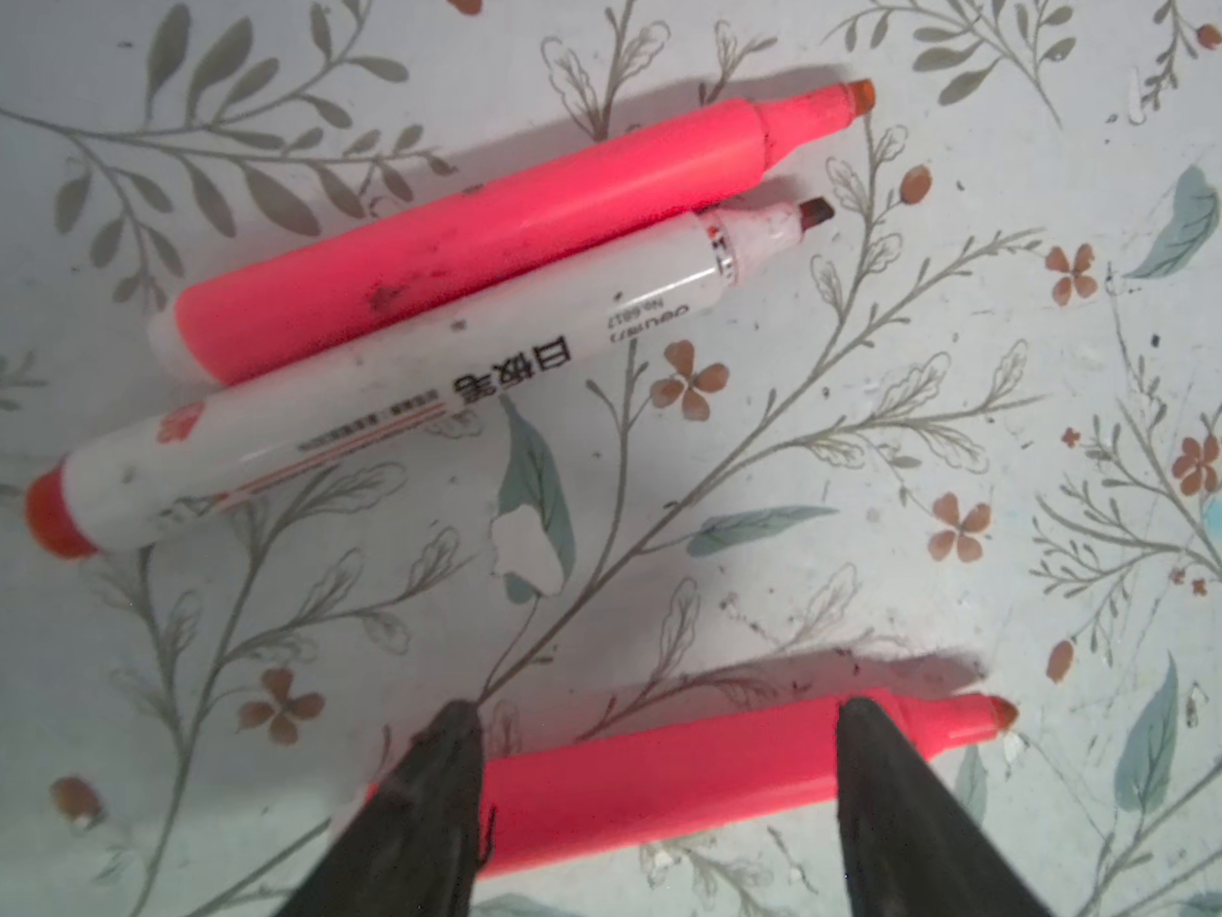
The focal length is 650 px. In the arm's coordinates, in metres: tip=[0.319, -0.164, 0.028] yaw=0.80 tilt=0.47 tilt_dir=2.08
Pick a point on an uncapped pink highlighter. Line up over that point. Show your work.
Uncapped pink highlighter: at (657, 791)
Going straight down, the gripper lands at: (639, 652)
Offset right in the image ≈ 0.001 m
Offset up in the image ≈ -0.017 m
Image right, in the arm's axes = (cos(yaw), sin(yaw)) = (cos(0.80), sin(0.80)) = (0.697, 0.717)
Image up, in the arm's axes = (-sin(yaw), cos(yaw)) = (-0.717, 0.697)
Move = offset right × image right + offset up × image up = 0.001 × (0.697, 0.717) + (-0.017) × (-0.717, 0.697) = (0.013, -0.011) m
Goal = tip + move = (0.319, -0.164) + (0.013, -0.011) = (0.332, -0.175) m
Length of the move = √(0.013² + (-0.011)²) = 0.017 m
Already lined up (within 0.02 m)? 0.017 < 0.02, so yes
